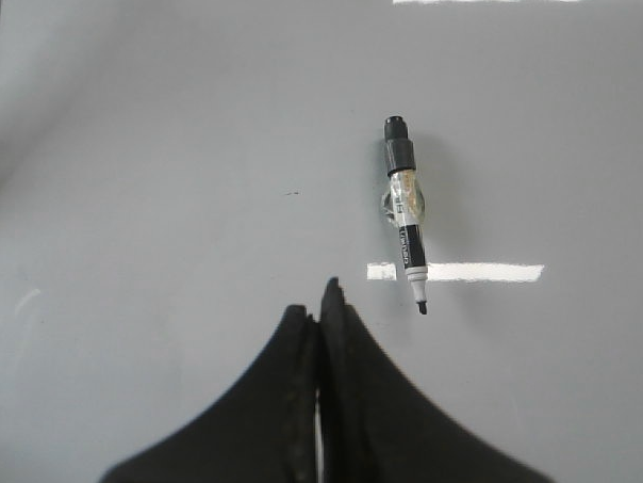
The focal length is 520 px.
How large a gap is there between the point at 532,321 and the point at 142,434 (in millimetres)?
274

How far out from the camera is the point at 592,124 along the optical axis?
0.380 metres

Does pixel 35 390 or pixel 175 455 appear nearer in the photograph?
pixel 175 455

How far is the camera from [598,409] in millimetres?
352

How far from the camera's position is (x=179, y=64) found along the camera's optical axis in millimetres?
393

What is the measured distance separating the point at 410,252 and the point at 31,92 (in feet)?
1.000

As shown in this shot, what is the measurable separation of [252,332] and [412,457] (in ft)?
1.011

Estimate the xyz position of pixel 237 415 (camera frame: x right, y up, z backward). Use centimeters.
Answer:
(-1.2, -2.4, -7.4)

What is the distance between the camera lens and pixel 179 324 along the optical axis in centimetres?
36.6

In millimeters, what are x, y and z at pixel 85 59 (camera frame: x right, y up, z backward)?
(-179, 138, -395)

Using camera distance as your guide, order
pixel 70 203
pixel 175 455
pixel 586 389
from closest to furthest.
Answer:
pixel 175 455 → pixel 586 389 → pixel 70 203

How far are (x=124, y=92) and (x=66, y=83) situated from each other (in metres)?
0.044

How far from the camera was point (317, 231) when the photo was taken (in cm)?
37.3

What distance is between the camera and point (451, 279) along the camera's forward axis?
1.201 feet

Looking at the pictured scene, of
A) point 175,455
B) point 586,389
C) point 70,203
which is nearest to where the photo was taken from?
point 175,455

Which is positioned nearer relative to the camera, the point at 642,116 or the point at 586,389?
the point at 586,389

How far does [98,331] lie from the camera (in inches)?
14.43

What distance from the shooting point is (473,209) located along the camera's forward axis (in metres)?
0.373

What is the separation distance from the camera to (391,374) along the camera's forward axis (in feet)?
0.294

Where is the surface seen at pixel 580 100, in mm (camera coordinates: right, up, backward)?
(190, 103, -382)

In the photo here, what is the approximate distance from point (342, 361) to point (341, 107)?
0.315 metres

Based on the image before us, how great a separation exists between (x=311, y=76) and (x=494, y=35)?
5.57 inches
